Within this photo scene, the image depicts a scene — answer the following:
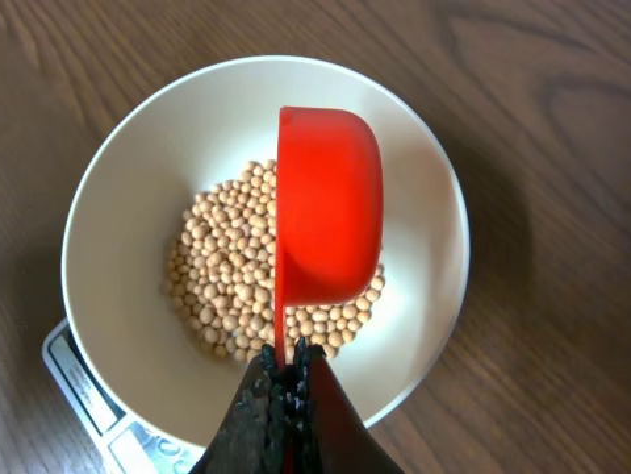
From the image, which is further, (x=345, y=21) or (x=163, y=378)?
(x=345, y=21)

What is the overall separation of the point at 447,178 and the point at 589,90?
187 mm

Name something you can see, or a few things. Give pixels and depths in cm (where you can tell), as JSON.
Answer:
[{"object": "bowl", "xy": [124, 237], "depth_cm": 20.3}, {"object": "scoop", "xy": [326, 198]}, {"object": "beans", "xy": [221, 263], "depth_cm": 22.6}]

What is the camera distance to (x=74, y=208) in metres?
0.178

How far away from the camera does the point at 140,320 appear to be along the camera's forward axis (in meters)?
0.199

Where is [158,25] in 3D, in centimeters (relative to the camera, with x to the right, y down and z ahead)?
(-12.6, -16.9, 32.9)

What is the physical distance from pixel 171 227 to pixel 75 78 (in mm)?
188

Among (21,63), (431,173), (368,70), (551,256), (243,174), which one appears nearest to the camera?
(431,173)

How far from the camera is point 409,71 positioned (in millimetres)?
302

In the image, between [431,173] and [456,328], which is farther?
[456,328]

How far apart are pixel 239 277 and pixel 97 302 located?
2.80 inches

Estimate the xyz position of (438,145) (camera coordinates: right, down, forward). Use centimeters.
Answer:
(4.8, -3.6, 17.3)

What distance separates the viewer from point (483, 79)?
0.297 m

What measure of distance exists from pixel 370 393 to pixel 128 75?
0.955 feet

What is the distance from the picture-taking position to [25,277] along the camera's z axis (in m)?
0.279

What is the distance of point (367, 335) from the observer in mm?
213

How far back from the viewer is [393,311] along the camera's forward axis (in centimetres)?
20.8

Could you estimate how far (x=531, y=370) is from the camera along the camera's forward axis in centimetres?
24.7
